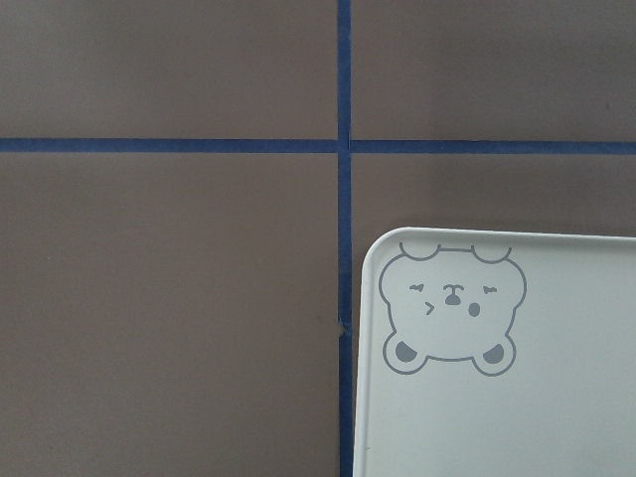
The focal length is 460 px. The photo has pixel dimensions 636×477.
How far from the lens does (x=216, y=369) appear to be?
34.3cm

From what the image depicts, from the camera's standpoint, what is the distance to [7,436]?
1.097 ft

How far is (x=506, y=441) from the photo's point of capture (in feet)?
1.152

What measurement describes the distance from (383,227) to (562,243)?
0.139 meters

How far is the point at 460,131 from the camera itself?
35.2 centimetres

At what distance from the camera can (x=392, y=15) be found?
0.346 metres

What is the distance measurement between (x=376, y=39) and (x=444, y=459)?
1.051ft

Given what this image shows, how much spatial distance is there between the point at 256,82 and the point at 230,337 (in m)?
0.190

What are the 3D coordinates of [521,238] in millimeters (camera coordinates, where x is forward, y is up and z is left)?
(352, 2, -154)

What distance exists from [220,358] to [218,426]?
0.051 meters

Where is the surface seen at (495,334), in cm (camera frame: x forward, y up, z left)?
(35.2, -7.1, -13.5)

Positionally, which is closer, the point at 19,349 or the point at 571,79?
the point at 19,349

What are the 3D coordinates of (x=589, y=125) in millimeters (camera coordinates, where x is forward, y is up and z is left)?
(357, 90, -210)

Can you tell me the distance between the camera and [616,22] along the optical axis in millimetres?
357

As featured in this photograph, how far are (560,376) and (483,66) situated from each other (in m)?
0.245

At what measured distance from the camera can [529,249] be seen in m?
0.354

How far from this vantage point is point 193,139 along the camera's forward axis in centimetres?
34.0

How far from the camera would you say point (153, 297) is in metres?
0.340

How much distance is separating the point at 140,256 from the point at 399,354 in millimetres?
205
